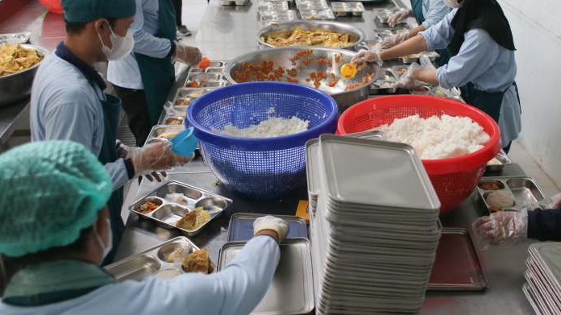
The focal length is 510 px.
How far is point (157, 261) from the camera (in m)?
1.71
